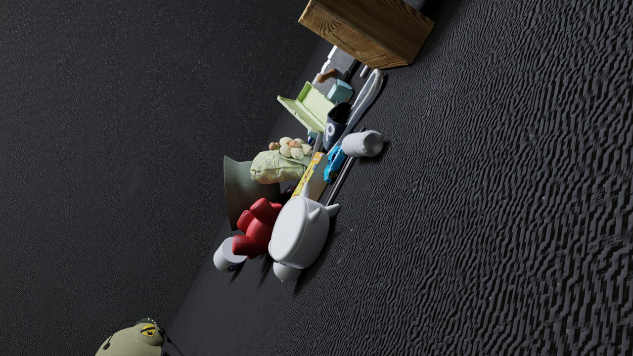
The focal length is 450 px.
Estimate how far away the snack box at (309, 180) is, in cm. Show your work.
Endpoints: (326, 154), (303, 196)
True size ≈ 11.0 cm
Size in pixels = sqrt((326 - 303)^2 + (196 - 154)^2) = 48 px
Distance = focal length * true size / size in pixels = 450 * 11.0 / 48 = 103.1 cm
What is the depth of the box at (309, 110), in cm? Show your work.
Endpoints: (279, 96), (315, 132)
True size ≈ 14.0 cm
Size in pixels = sqrt((315 - 279)^2 + (132 - 96)^2) = 51 px
Distance = focal length * true size / size in pixels = 450 * 14.0 / 51 = 123.5 cm
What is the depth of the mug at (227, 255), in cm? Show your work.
Endpoints: (220, 271), (244, 255)
True size ≈ 9.3 cm
Size in pixels = sqrt((244 - 220)^2 + (271 - 255)^2) = 29 px
Distance = focal length * true size / size in pixels = 450 * 9.3 / 29 = 144.3 cm
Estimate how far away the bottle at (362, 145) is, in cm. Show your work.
Endpoints: (341, 143), (383, 142)
True size ≈ 7.6 cm
Size in pixels = sqrt((383 - 341)^2 + (143 - 142)^2) = 42 px
Distance = focal length * true size / size in pixels = 450 * 7.6 / 42 = 81.4 cm
